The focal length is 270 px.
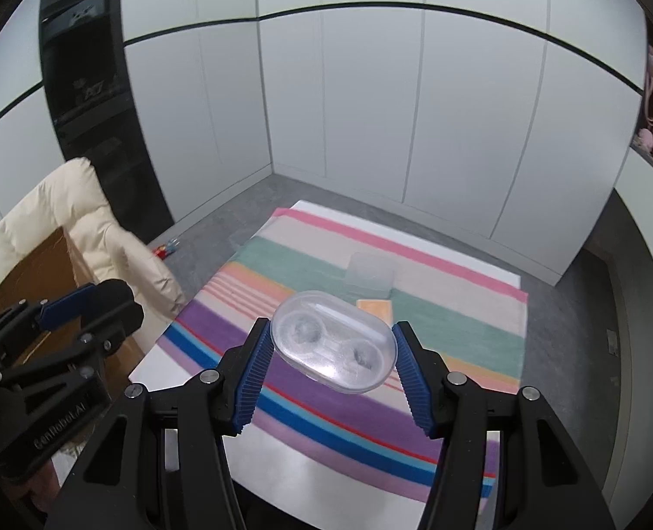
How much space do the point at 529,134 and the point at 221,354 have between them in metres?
1.153

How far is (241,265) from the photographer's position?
0.497 m

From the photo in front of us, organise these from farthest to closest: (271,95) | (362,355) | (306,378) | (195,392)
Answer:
(271,95) → (306,378) → (362,355) → (195,392)

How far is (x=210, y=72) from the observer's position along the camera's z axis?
95.0 cm

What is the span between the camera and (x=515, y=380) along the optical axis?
1.030 ft

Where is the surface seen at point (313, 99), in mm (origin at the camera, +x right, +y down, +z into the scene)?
(-71, -832, 1162)

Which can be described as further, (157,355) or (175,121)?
(175,121)

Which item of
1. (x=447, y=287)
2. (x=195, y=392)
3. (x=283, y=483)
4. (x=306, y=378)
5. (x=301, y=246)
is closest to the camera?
(x=195, y=392)

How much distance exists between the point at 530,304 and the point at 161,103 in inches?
73.60

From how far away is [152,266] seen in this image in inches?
16.26

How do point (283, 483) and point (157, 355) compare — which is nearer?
point (283, 483)

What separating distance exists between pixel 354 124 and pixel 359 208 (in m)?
0.448

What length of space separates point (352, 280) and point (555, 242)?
3.500 ft

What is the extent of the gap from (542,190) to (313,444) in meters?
1.145

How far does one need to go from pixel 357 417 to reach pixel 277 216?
454 mm

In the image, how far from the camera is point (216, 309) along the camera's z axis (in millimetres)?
428

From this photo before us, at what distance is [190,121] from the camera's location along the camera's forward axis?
1.027 meters

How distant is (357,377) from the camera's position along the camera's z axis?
0.110 meters

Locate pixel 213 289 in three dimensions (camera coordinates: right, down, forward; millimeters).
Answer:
(-207, 46, 457)

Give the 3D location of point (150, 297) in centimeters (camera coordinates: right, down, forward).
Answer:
(-35.0, 6.7, 44.5)

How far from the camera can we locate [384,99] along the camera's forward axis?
964 millimetres

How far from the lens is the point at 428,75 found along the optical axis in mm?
786

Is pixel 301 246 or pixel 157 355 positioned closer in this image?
pixel 157 355
